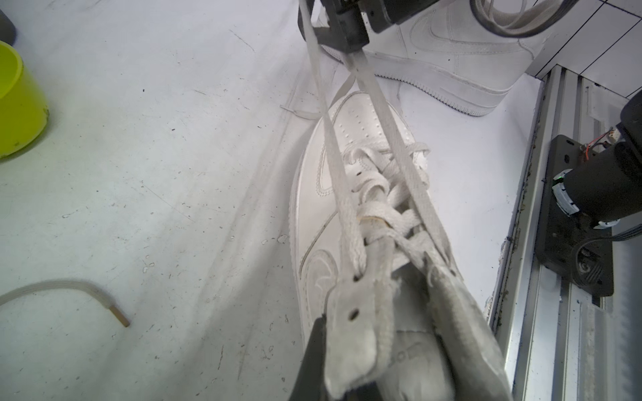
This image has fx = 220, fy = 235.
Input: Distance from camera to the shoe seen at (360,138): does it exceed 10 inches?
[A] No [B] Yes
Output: A
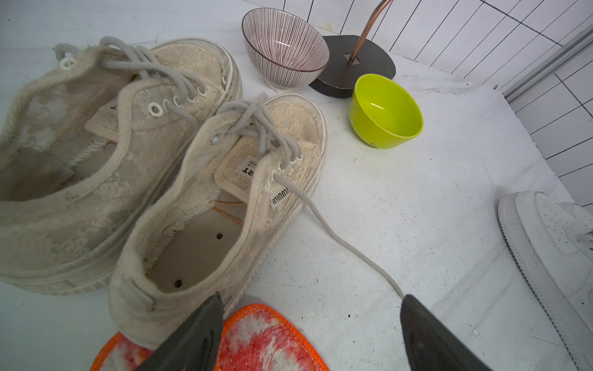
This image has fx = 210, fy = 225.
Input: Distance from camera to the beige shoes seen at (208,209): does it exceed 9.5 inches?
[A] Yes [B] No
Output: B
